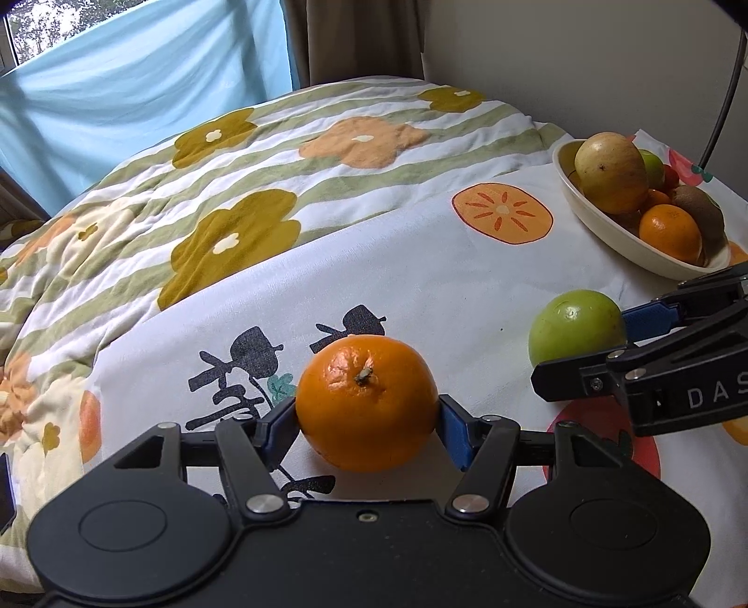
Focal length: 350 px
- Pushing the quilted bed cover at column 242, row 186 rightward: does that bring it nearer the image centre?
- yes
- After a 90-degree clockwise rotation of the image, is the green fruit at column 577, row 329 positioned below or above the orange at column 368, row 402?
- below
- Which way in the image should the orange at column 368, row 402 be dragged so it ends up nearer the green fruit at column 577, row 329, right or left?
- right
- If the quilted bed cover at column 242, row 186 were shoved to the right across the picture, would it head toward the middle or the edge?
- the middle
